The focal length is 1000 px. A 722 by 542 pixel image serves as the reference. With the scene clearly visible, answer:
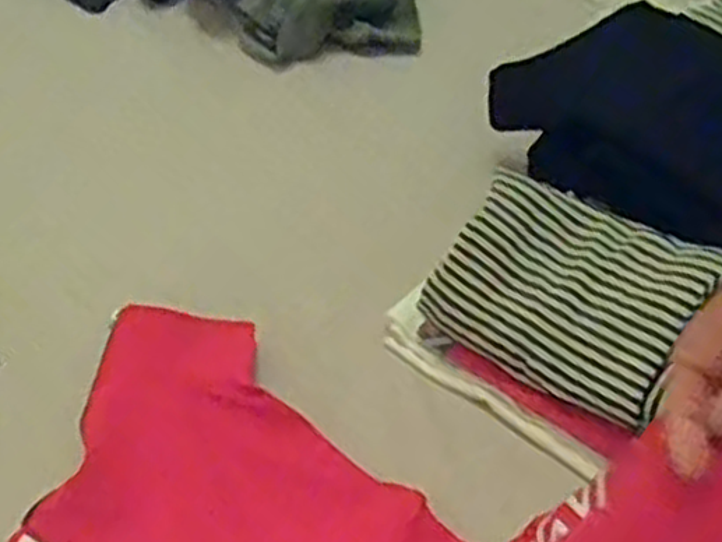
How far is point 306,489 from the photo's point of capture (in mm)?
664

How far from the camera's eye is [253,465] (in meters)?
0.670

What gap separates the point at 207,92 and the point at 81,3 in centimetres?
19.6

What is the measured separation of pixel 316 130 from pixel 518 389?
1.162 feet

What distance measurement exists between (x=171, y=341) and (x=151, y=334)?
16mm

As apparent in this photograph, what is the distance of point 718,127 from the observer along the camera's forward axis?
739 mm

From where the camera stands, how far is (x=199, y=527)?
645 mm

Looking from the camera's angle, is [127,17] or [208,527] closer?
[208,527]

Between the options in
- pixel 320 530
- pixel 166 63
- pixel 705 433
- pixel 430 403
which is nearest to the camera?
pixel 705 433

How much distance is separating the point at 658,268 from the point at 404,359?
0.199 m

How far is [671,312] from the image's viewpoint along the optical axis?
0.651m

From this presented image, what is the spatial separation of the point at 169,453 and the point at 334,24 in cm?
45.7

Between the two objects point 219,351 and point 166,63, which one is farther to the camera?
point 166,63

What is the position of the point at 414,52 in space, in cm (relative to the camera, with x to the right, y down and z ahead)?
(5.1, -21.2, 96.8)

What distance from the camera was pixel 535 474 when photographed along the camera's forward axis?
27.26 inches

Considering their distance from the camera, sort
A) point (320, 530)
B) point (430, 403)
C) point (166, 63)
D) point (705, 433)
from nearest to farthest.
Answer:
point (705, 433) → point (320, 530) → point (430, 403) → point (166, 63)

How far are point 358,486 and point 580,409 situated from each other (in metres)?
0.155

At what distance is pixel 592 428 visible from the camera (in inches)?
26.41

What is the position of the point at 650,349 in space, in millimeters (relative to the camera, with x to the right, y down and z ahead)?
(185, 50, 659)

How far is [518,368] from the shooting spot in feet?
2.299

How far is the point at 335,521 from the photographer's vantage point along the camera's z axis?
64.7cm

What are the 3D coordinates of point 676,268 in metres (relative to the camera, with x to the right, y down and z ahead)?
(0.202, -0.002, 0.656)

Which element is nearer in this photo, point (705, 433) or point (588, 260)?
point (705, 433)
